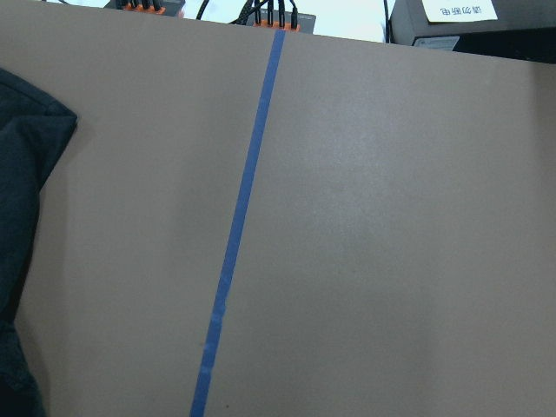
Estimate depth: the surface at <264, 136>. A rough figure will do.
37 centimeters
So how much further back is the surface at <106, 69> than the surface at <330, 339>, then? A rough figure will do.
8 centimeters
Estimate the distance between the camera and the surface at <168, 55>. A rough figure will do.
40 centimeters
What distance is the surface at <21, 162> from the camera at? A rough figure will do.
34 centimeters
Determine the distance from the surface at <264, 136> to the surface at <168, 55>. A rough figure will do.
13 centimeters
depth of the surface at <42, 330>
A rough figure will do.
31 centimeters
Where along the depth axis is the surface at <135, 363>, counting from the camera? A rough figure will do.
30 centimeters
